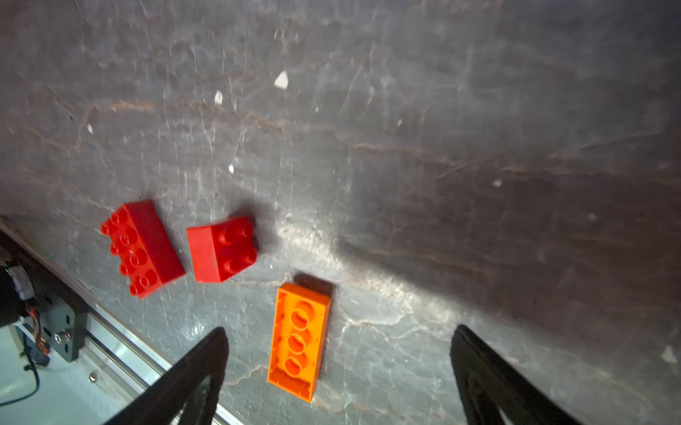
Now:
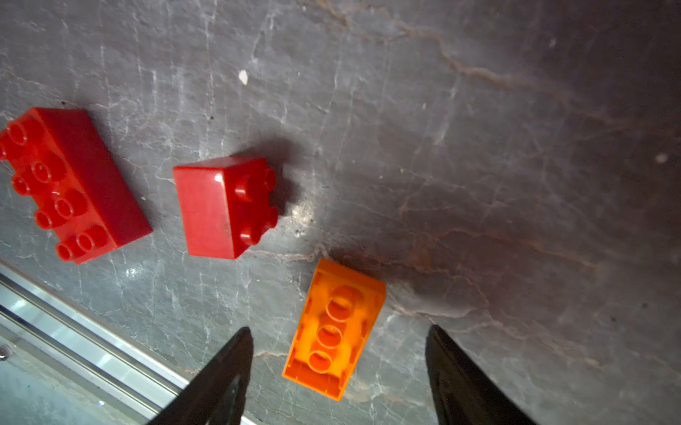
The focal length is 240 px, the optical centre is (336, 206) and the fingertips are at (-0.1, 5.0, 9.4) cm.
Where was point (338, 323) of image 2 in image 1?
[299, 331]
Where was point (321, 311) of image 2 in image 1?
[288, 324]
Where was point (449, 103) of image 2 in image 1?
[348, 167]
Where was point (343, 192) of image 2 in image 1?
[295, 233]
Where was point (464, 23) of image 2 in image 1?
[346, 120]
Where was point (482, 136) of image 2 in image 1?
[373, 184]
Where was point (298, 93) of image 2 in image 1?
[261, 174]
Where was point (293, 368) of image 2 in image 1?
[275, 374]
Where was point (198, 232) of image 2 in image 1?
[200, 267]
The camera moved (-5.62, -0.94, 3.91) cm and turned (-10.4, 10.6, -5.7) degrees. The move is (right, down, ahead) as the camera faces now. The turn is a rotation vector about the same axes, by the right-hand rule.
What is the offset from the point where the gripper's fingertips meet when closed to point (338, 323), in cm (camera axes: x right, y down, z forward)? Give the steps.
Match in image 1: (299, 331)
Lens distortion: small
Without the rotation = (299, 331) rotated by (10.4, -10.6, 5.7) degrees = (246, 278)
Disparity in x = 246 - 338 = -92 px
Pixels from centre = 246 - 336 = -90 px
Depth = (focal length · move right - pixels from centre · move ahead) / disparity = (240 · (-5.62) - (-90) · 3.91) / (-92) = (-1348.8 - (-351.9)) / (-92) = -996.9 / (-92) = 10.8 cm
Right of the camera ≈ 0.1 cm
Down from the camera ≈ 4.9 cm
Offset = (right, down, depth) - fingertips = (0.1, 4.9, 10.8) - (-0.1, 5.0, 9.4) = (0.2, -0.1, 1.4) cm
If I closed now, would that point be between the fingertips? maybe
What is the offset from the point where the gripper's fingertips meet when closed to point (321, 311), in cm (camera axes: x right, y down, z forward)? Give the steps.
Match in image 1: (288, 324)
Lens distortion: small
Without the rotation = (288, 324) rotated by (10.4, -10.6, 5.7) degrees = (235, 272)
Disparity in x = 235 - 321 = -86 px
Pixels from centre = 235 - 336 = -101 px
Depth = (focal length · move right - pixels from centre · move ahead) / disparity = (240 · (-5.62) - (-101) · 3.91) / (-86) = (-1348.8 - (-394.91)) / (-86) = -953.89 / (-86) = 11.1 cm
Right of the camera ≈ -0.7 cm
Down from the camera ≈ 4.6 cm
Offset = (right, down, depth) - fingertips = (-0.7, 4.6, 11.1) - (-0.1, 5.0, 9.4) = (-0.6, -0.4, 1.7) cm
If I closed now, would that point be between the fingertips? no
